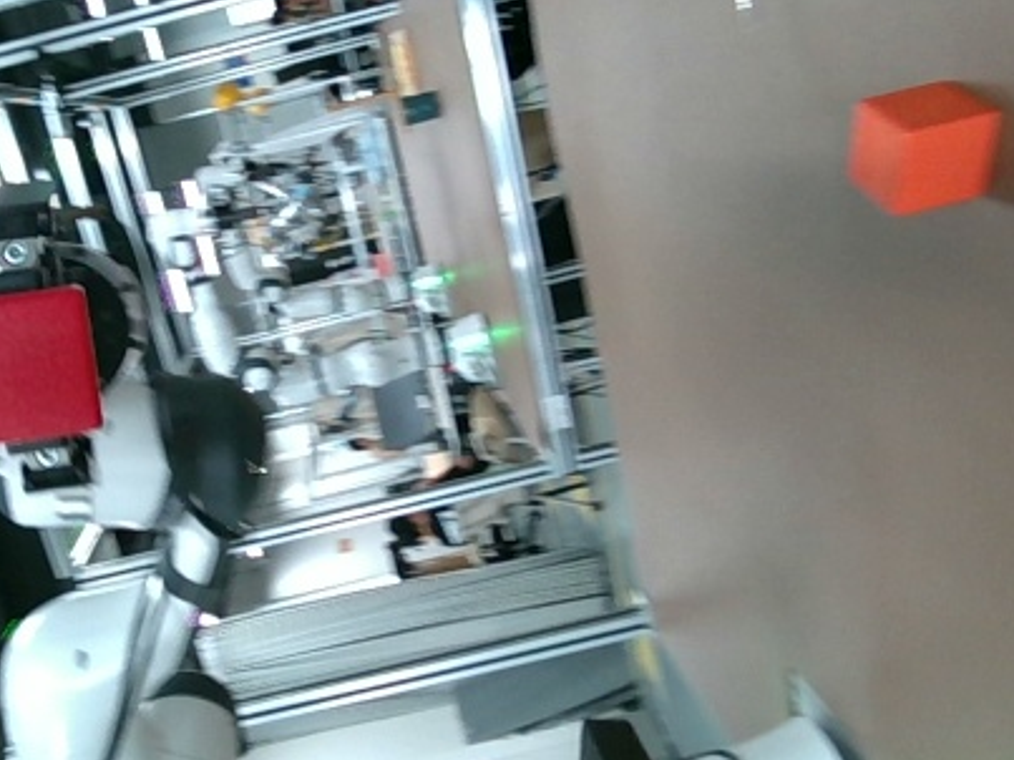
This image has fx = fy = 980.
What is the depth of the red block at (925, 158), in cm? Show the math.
Actual span ≈ 6.7 cm
Edge pixels: (925, 86), (925, 210)
Apparent span = 210 - 86 = 124 px
Distance from the camera = focal length · actual span / apparent span = 980 · 6.7 / 124 = 53.0 cm
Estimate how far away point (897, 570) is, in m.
0.723
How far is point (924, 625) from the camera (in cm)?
70.1
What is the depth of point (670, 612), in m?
1.457
